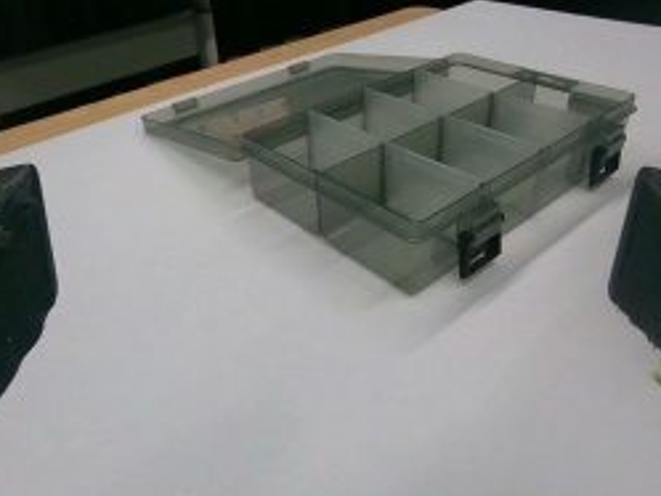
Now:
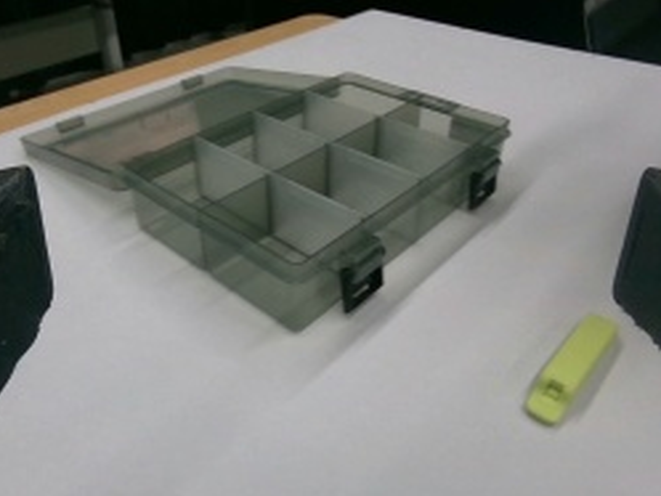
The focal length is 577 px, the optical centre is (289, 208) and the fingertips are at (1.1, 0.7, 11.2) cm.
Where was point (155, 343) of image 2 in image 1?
[272, 300]
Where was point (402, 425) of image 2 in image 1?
[522, 386]
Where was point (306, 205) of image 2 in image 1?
[422, 172]
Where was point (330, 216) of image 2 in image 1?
[447, 181]
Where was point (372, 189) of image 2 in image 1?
[488, 162]
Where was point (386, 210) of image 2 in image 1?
[505, 177]
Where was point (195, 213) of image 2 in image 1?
[313, 178]
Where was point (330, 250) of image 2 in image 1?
[448, 213]
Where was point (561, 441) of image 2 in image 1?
out of view
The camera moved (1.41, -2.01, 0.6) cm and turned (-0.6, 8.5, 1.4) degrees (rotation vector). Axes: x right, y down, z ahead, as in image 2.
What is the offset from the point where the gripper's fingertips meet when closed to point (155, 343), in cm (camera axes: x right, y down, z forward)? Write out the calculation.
Match in image 1: (272, 300)
Lens distortion: small
With the camera's turn undone = (272, 300) rotated by (0.6, -8.5, -1.4) degrees = (188, 297)
Shift in y = 297 - 343 = -46 px
Pixels from centre = 297 - 208 = 89 px
Depth = (focal length * move down - pixels from centre * move ahead) / shift = (577 * (-2.01) - 89 * 0.6) / (-46) = (-1159.77 - 53.4) / (-46) = -1213.17 / (-46) = 26.4 cm
Right of the camera = (x - centre x) * depth / focal length = (155 - 289) * 26.4 / 577 = -6.1 cm
Down from the camera = (y - centre y) * depth / focal length = (343 - 208) * 26.4 / 577 = 6.2 cm
Offset = (right, down, depth) - fingertips = (-6.1, 6.2, 26.4) - (1.1, 0.7, 11.2) = (-7.2, 5.5, 15.2) cm
If I closed now, would that point be between the fingertips? no
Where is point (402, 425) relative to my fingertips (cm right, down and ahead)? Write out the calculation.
Match in image 1: (522, 386)
Lens distortion: small
With the camera's turn undone = (522, 386) rotated by (0.6, -8.5, -1.4) degrees = (431, 367)
Shift in y = 367 - 425 = -58 px
Pixels from centre = 367 - 208 = 159 px
Depth = (focal length * move down - pixels from centre * move ahead) / shift = (577 * (-2.01) - 159 * 0.6) / (-58) = (-1159.77 - 95.4) / (-58) = -1255.17 / (-58) = 21.6 cm
Right of the camera = (x - centre x) * depth / focal length = (402 - 289) * 21.6 / 577 = 4.2 cm
Down from the camera = (y - centre y) * depth / focal length = (425 - 208) * 21.6 / 577 = 8.1 cm
Offset = (right, down, depth) - fingertips = (4.2, 8.1, 21.6) - (1.1, 0.7, 11.2) = (3.1, 7.4, 10.4) cm
If I closed now, would that point be between the fingertips? no
